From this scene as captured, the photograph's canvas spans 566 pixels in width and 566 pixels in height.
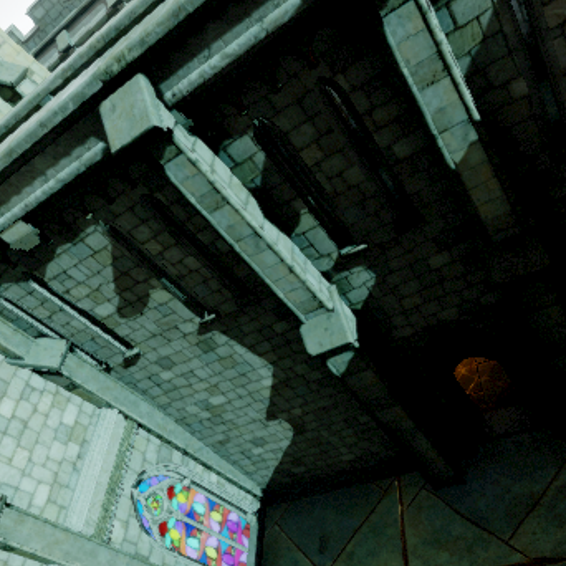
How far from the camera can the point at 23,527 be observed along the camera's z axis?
333 inches

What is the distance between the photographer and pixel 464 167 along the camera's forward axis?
272 inches

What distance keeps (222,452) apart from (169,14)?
32.8ft

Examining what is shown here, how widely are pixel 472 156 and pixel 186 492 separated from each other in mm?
10118

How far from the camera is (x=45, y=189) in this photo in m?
7.80

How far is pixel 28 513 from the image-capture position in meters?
8.59

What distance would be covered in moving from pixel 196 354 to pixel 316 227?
402 cm

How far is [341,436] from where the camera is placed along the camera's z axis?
473 inches

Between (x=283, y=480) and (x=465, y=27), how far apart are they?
36.6 ft

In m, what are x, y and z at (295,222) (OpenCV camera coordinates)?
(0.19, -0.90, 8.25)

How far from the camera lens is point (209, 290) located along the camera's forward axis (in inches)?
370

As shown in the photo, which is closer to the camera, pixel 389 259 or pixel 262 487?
pixel 389 259

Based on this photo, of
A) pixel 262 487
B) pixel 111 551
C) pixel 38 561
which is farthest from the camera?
pixel 262 487

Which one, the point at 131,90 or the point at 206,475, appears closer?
the point at 131,90

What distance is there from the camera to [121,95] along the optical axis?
661 centimetres

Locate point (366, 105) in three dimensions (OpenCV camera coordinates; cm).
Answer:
(106, -222, 691)

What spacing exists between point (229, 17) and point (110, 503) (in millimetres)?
8728

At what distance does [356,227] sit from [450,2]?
319 centimetres

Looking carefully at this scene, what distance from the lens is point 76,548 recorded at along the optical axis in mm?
9040

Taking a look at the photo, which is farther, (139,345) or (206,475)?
(206,475)

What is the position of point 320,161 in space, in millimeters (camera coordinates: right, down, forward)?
(517, -1654, 7496)

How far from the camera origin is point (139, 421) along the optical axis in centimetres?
1142

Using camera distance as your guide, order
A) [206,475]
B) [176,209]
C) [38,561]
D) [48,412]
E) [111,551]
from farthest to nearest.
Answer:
[206,475] → [48,412] → [111,551] → [38,561] → [176,209]
